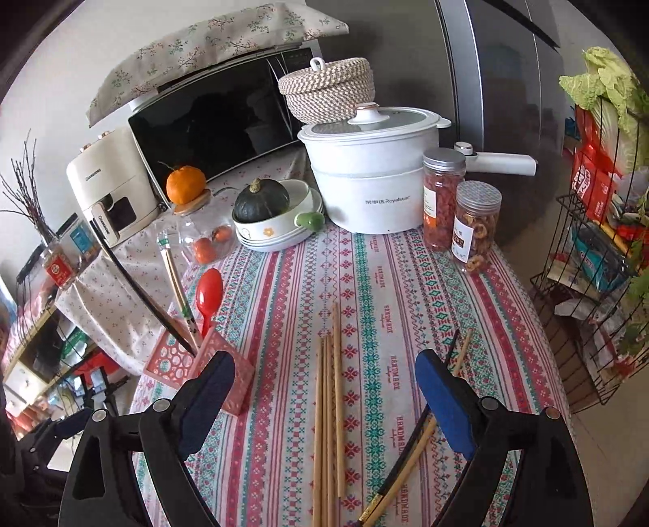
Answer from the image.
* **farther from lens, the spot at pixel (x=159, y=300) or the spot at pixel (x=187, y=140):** The spot at pixel (x=159, y=300)
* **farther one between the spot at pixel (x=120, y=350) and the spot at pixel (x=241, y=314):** The spot at pixel (x=120, y=350)
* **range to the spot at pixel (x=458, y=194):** 0.249 m
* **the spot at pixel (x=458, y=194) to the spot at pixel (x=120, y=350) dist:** 0.895 m
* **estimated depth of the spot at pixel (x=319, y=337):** 0.299 m
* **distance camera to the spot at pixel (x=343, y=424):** 0.222 m
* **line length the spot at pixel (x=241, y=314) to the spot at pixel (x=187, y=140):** 0.402 m
